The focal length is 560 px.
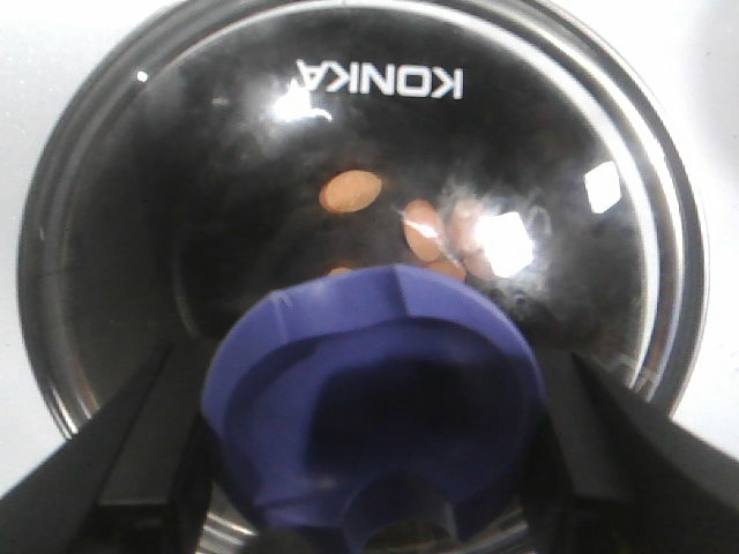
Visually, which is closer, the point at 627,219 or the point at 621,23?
the point at 627,219

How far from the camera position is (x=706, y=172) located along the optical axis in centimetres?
26.1

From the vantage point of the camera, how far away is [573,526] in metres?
0.078

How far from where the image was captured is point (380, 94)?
0.692ft

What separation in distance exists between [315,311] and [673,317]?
0.546ft

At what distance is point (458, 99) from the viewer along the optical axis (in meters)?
0.211

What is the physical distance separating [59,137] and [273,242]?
8.6 cm

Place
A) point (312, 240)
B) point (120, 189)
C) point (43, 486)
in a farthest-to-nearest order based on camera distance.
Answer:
point (312, 240), point (120, 189), point (43, 486)

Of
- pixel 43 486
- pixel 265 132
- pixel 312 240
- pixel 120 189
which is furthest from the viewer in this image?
pixel 312 240

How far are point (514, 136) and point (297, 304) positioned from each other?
0.508 feet

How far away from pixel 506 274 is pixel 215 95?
4.97 inches

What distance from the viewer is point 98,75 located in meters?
0.175

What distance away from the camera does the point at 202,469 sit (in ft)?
0.287

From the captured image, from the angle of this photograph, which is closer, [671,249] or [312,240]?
[671,249]

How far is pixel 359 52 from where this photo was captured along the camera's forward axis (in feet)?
0.665

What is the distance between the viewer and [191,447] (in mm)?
83

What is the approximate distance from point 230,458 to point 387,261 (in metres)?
0.152

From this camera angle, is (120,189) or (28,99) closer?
(120,189)

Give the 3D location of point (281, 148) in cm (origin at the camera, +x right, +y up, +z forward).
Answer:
(-3.4, 3.9, 21.5)

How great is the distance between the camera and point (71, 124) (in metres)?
0.173

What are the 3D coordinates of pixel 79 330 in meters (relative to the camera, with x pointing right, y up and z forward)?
(-0.091, -0.025, 0.178)

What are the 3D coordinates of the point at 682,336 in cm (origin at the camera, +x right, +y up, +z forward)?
(11.1, -3.0, 20.2)
